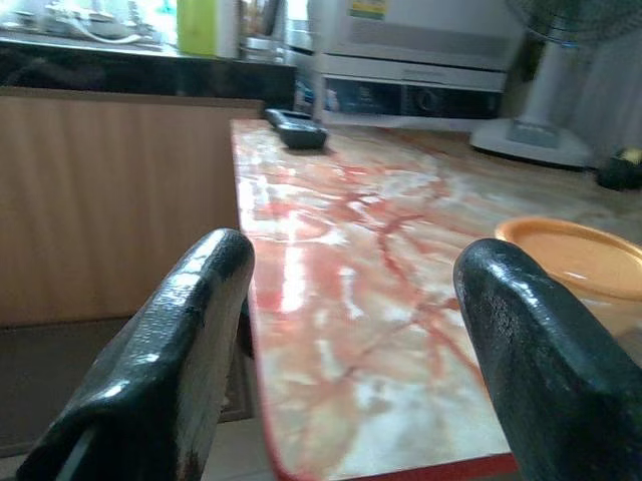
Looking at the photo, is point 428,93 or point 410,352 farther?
point 428,93

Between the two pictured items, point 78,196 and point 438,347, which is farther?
point 78,196

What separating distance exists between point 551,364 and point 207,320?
5.5cm

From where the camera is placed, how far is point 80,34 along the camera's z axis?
1.224 metres

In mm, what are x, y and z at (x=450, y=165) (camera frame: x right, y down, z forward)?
(213, -124, 682)

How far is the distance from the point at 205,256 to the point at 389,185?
19.33 inches

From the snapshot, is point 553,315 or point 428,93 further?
point 428,93

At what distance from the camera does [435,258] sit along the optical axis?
39.1 cm

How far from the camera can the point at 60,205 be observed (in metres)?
1.016

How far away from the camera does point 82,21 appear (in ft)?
3.985

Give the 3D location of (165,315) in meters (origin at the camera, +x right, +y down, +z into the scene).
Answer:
(-0.025, 0.012, 0.065)

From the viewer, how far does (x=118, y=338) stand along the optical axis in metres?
0.063

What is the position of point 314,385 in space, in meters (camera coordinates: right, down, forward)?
(-0.005, 0.085, 0.239)

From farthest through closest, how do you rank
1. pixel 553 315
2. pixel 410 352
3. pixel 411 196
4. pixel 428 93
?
pixel 428 93 → pixel 411 196 → pixel 410 352 → pixel 553 315

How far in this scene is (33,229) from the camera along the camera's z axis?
102.6cm

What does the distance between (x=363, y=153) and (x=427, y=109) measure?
430mm

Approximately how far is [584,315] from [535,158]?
792 mm

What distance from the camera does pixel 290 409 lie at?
22.2 cm

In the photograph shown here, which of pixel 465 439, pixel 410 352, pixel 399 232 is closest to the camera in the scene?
pixel 465 439

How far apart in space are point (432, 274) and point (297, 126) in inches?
16.24

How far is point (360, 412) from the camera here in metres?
0.224

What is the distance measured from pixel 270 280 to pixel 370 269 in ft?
0.295

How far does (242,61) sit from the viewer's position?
977 millimetres
